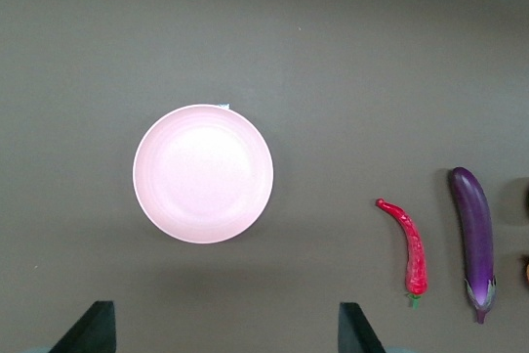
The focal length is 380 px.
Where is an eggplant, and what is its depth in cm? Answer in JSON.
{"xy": [468, 195], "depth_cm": 56.9}
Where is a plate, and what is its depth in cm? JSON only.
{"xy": [202, 175], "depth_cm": 55.7}
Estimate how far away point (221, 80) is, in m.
0.56
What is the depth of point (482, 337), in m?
0.61
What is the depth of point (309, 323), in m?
0.59
